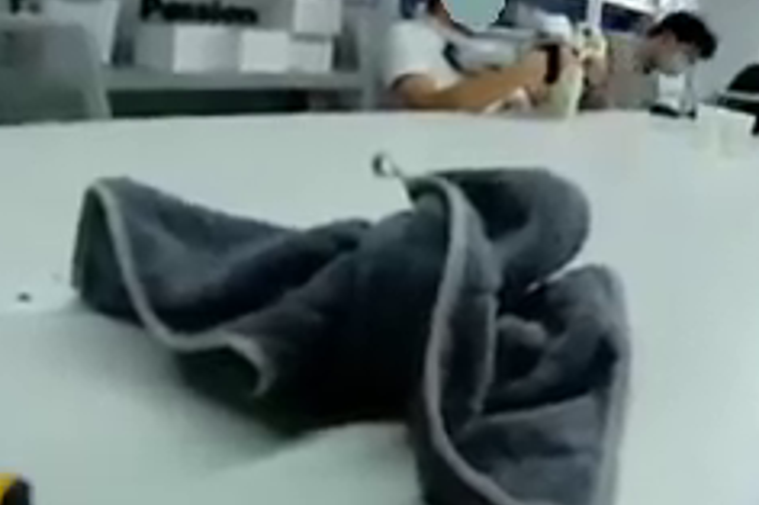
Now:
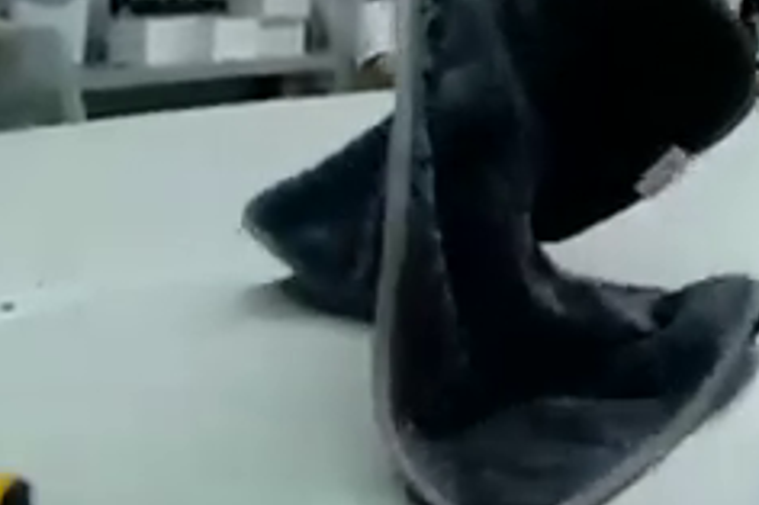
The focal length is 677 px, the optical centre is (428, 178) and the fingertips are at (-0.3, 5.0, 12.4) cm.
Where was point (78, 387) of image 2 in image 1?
[84, 387]
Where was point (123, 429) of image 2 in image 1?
[128, 432]
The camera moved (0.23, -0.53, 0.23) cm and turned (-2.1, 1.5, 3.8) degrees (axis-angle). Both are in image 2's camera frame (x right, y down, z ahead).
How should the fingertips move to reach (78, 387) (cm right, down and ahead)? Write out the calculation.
In image 1: (84, 387)
Lens distortion: too large to triangulate
Depth by eye ~ 28.4 cm
Right of the camera ~ -16.9 cm
Down from the camera ~ 10.1 cm
Offset = (right, down, depth) - fingertips = (-16.9, 10.1, 28.4) - (-0.3, 5.0, 12.4) = (-16.6, 5.1, 16.0) cm
Between the fingers? no
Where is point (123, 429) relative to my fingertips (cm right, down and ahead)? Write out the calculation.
In image 1: (128, 432)
Lens distortion: too large to triangulate
Depth by eye ~ 25.9 cm
Right of the camera ~ -13.3 cm
Down from the camera ~ 10.9 cm
Offset = (right, down, depth) - fingertips = (-13.3, 10.9, 25.9) - (-0.3, 5.0, 12.4) = (-13.0, 5.9, 13.5) cm
Between the fingers? no
